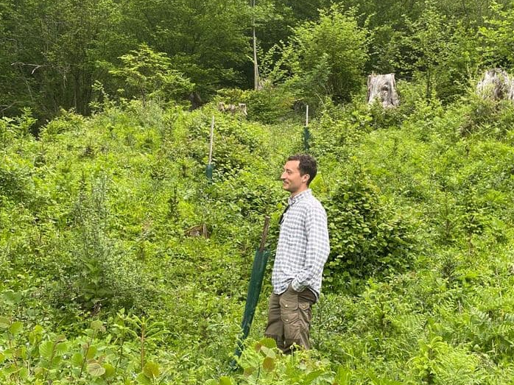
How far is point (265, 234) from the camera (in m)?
4.63
